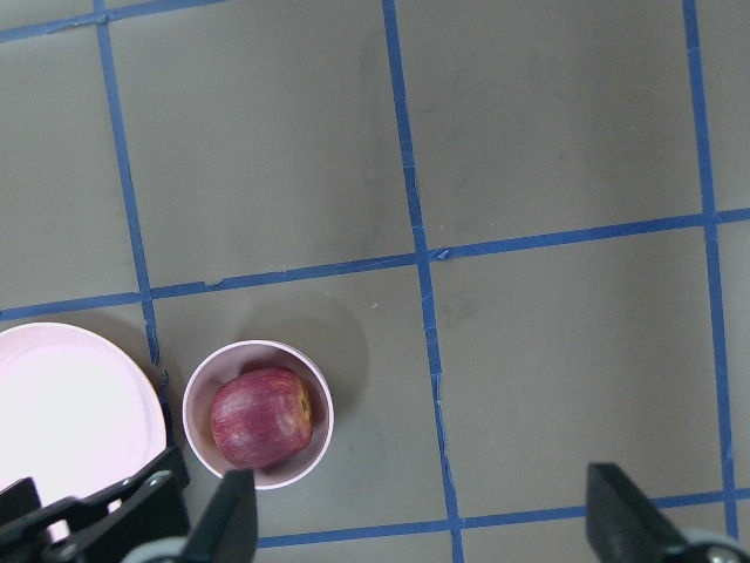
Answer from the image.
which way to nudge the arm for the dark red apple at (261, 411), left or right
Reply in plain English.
With the gripper as reference, the dark red apple at (261, 411) sits to the left.
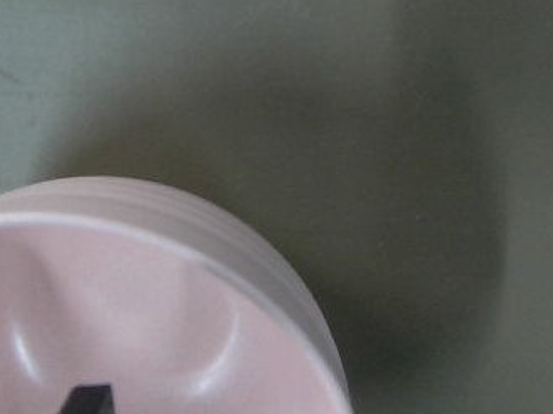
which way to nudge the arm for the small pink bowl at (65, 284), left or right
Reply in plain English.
With the gripper as reference, the small pink bowl at (65, 284) sits to the left.
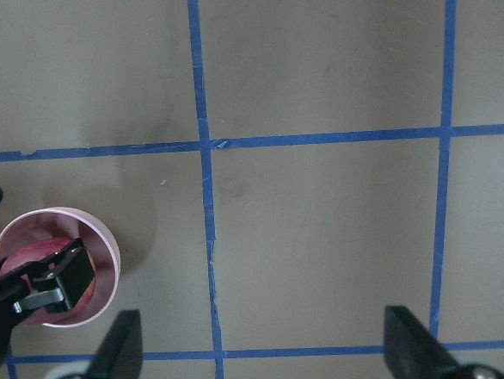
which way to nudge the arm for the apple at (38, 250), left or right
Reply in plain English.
With the gripper as reference, the apple at (38, 250) sits to the left.
